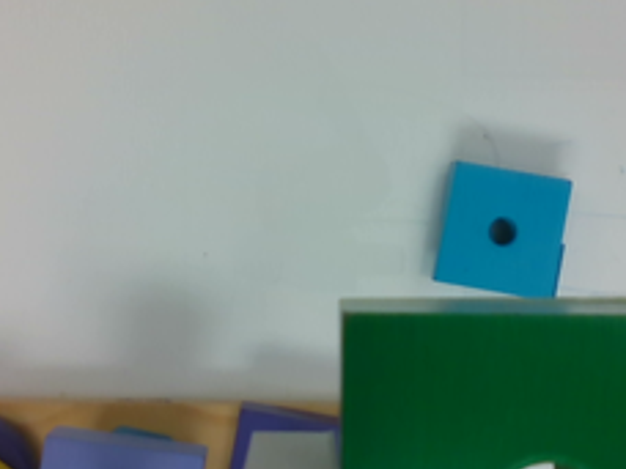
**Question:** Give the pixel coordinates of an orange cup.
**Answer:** I don't see any orange cup in this image.

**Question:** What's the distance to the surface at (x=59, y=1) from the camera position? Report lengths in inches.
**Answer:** 19.4 inches.

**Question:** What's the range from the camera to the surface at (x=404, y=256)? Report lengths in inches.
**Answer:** 19.7 inches.

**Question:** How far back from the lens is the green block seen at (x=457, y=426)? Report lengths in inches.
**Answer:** 4.2 inches.

